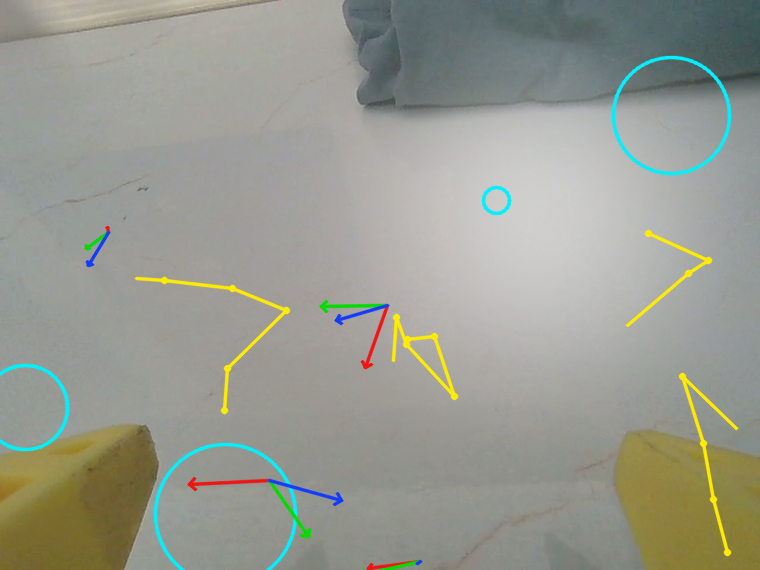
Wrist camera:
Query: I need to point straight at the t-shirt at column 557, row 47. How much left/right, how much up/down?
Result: 8.8 cm to the right, 7.4 cm up.
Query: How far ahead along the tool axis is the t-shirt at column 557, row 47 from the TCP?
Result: 19.6 cm.
